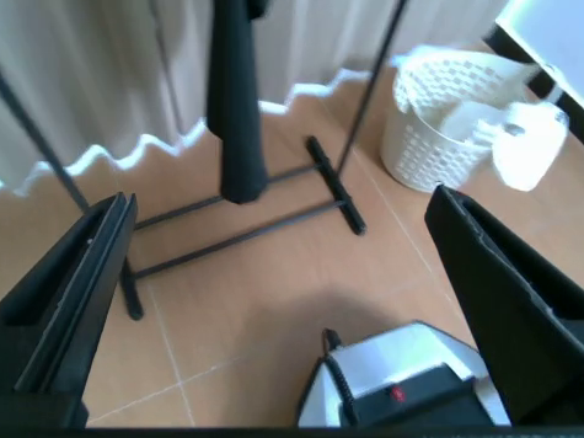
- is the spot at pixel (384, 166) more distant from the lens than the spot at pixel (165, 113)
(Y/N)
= Y
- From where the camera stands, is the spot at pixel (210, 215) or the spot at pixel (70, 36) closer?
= spot at pixel (70, 36)
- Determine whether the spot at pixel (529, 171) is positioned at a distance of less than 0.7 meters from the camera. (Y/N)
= N
